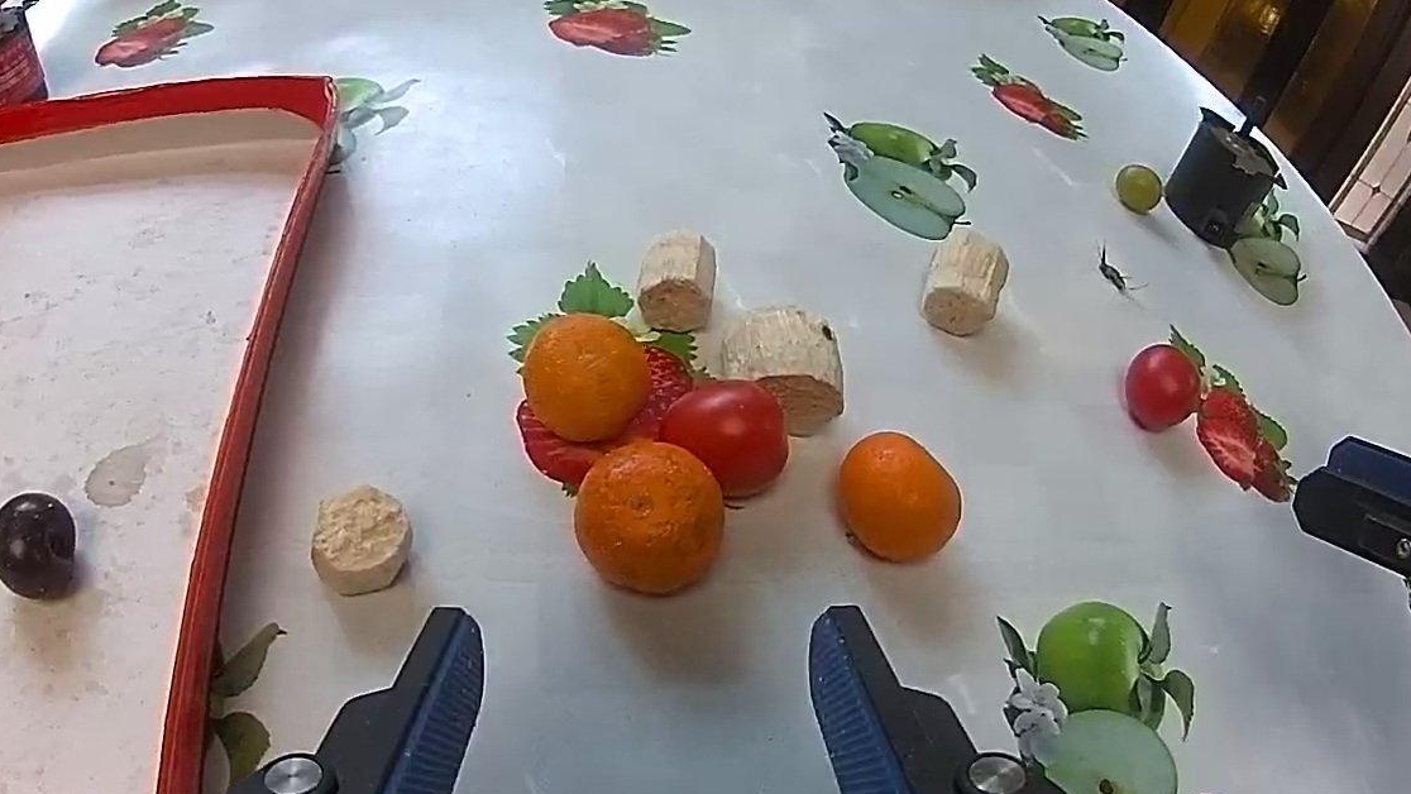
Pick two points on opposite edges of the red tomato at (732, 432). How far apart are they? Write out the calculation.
True size ~ 3.4 cm
Endpoints: (686, 391), (781, 475)
Size in the image = sqrt((781 - 686)**2 + (475 - 391)**2) = 127 px
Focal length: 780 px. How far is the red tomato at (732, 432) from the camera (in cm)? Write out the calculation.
Distance from the camera = focal length * true size / size in the image = 780 * 3.4 / 127 = 20.9 cm
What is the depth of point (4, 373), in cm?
19.9
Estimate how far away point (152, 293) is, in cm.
22.8
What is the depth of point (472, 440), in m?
0.21
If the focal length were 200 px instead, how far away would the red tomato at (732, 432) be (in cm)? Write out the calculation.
Distance from the camera = focal length * true size / size in the image = 200 * 3.4 / 127 = 5.4 cm
